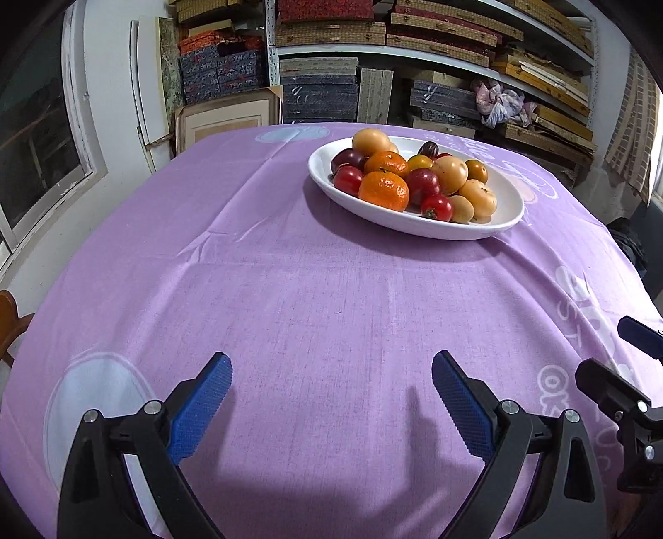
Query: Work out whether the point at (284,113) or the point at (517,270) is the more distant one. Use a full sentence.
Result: Of the point at (284,113) and the point at (517,270), the one sitting further away is the point at (284,113).
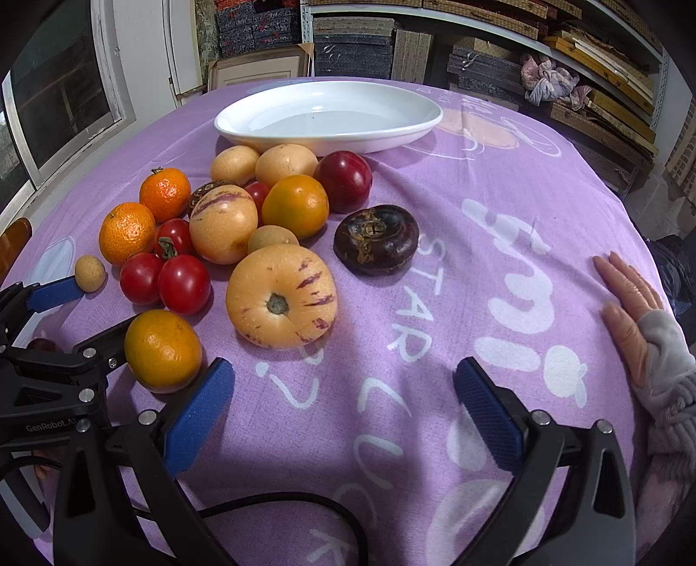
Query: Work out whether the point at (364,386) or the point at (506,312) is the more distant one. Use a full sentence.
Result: Of the point at (364,386) and the point at (506,312), the one sitting further away is the point at (506,312).
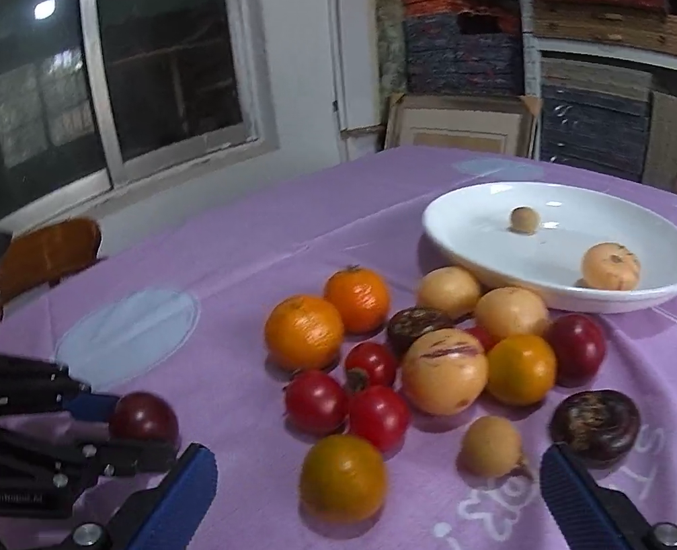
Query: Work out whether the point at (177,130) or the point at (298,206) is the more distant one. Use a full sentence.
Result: Of the point at (177,130) and the point at (298,206), the one sitting further away is the point at (177,130).
